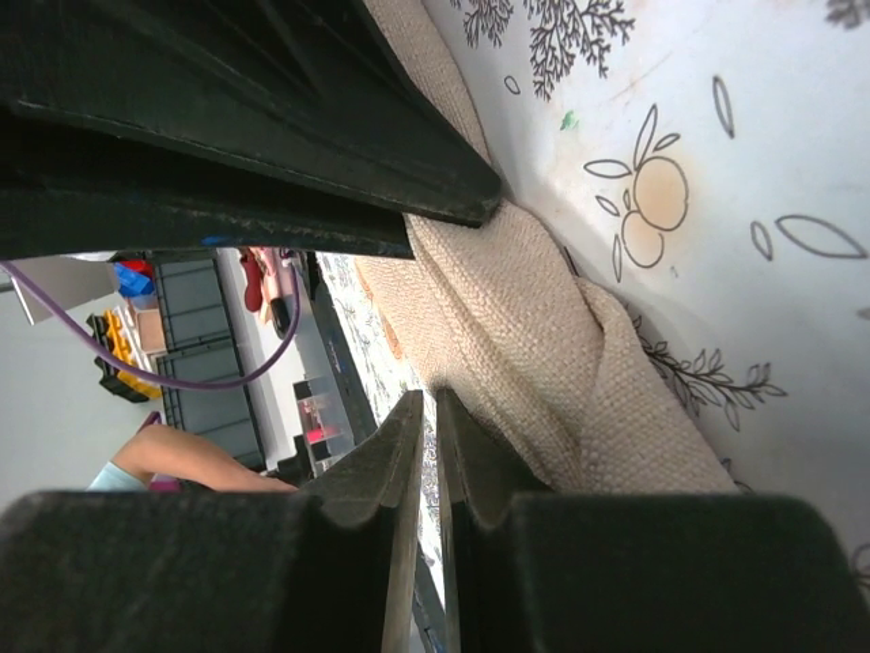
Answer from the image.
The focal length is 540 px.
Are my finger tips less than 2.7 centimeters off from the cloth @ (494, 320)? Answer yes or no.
no

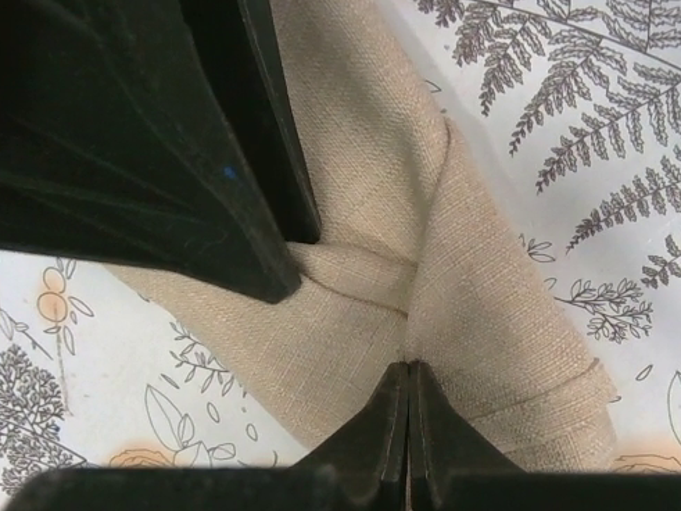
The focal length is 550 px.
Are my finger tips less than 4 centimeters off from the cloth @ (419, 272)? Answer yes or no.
yes

